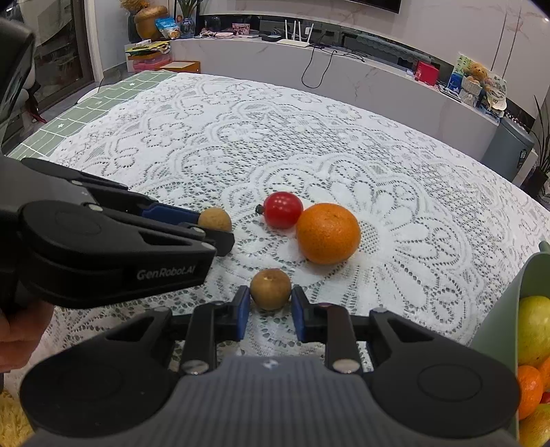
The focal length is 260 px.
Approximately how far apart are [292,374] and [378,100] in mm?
1648

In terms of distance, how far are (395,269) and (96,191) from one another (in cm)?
22.3

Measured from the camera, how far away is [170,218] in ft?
0.56

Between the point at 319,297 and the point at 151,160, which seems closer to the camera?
the point at 319,297

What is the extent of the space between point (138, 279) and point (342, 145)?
0.30 m

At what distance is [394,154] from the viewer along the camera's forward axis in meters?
0.32

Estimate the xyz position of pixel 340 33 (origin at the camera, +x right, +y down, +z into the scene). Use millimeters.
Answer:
(468, -1344, 1321)

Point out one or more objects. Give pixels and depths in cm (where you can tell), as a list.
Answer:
- white lace tablecloth (241, 137)
- red fruit (283, 209): 19.9 cm
- green basket (498, 309)
- orange (327, 233): 17.2 cm

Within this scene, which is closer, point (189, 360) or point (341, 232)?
point (189, 360)

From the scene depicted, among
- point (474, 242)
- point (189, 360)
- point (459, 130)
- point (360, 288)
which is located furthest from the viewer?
point (459, 130)

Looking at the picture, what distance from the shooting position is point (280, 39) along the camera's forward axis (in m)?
1.40

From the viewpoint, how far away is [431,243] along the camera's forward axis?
0.712 feet

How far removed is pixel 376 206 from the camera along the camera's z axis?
0.24 meters

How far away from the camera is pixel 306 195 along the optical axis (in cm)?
24.4

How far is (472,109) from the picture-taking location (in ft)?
3.44

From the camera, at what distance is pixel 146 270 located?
80 mm

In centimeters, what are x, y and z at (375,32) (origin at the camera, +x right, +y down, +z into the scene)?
(67.8, -129.5, 119.5)

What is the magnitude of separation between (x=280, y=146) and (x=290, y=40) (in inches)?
63.34
